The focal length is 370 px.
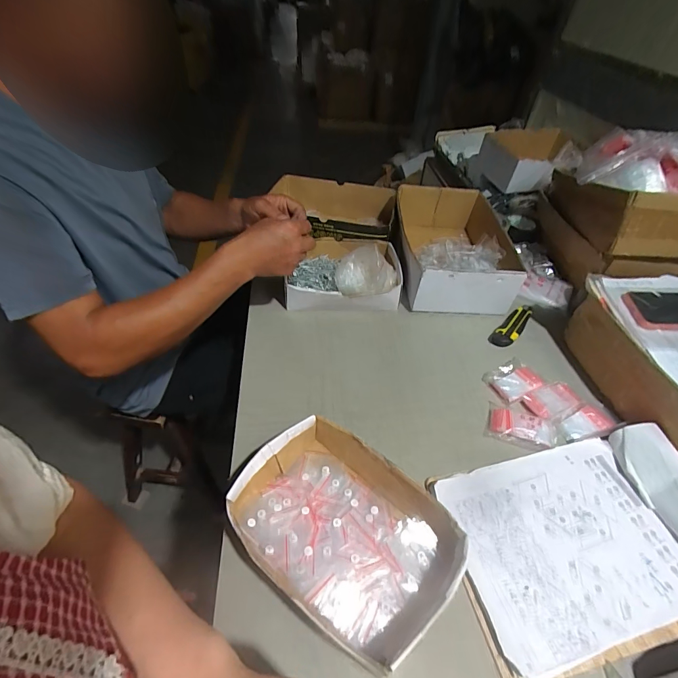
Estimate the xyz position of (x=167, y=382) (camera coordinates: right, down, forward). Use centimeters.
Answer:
(-35.7, 9.1, 77.2)

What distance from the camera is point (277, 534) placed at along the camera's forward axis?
439mm

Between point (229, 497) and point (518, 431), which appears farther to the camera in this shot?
point (518, 431)

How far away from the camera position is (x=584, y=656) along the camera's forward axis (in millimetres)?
383

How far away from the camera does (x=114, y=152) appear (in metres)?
0.657

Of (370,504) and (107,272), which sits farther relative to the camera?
(107,272)

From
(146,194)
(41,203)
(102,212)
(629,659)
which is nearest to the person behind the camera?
(629,659)

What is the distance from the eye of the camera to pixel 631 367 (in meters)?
0.560

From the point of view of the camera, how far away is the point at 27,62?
0.489m

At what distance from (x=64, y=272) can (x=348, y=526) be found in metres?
0.524

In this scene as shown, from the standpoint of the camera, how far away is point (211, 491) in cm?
123.8

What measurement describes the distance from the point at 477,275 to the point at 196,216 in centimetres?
68.3

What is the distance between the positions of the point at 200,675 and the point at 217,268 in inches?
17.80

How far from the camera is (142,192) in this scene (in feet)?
2.761

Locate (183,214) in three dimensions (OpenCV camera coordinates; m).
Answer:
(-0.389, -0.312, 0.930)

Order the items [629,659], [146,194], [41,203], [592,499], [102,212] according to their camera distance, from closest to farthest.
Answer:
[629,659] → [592,499] → [41,203] → [102,212] → [146,194]

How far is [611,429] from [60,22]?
35.27 inches

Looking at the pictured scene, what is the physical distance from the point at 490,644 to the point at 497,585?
0.181 ft

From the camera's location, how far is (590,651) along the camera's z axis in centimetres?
38.6

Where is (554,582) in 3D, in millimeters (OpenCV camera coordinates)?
(249, 281, 429)

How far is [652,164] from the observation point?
0.666 metres

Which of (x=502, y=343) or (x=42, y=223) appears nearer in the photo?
(x=42, y=223)

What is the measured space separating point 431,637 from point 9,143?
2.688ft
